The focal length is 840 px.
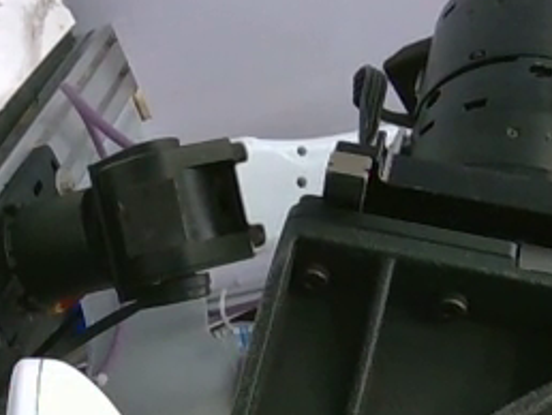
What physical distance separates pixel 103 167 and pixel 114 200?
23 millimetres

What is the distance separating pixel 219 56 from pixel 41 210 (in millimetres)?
306

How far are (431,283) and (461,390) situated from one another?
0.02 m

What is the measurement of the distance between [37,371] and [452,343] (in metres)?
0.10

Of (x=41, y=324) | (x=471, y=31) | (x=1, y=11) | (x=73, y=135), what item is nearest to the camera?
(x=471, y=31)

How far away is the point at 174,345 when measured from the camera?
73.6 centimetres

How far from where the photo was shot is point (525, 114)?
8.83 inches

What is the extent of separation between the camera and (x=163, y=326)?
718 millimetres

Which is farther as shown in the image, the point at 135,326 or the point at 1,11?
the point at 135,326

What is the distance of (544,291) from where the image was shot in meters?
0.18

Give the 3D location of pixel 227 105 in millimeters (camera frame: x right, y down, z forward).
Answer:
(-45, -89, 774)

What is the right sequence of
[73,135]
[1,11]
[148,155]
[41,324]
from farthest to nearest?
[73,135] > [1,11] > [41,324] > [148,155]

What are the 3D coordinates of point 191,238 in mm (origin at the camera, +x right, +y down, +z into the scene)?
(-45, 16, 444)

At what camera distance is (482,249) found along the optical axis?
0.603ft

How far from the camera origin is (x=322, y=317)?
18.6cm

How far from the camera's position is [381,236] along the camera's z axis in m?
0.18

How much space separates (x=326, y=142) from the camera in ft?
1.62

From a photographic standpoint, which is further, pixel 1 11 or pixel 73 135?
pixel 73 135

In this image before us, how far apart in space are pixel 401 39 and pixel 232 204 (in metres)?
0.33

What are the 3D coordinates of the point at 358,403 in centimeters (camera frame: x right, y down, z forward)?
(1.7, 4.0, 17.1)

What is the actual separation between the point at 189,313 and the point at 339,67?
0.844ft

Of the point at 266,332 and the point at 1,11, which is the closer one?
the point at 266,332

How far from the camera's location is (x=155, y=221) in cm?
44.3
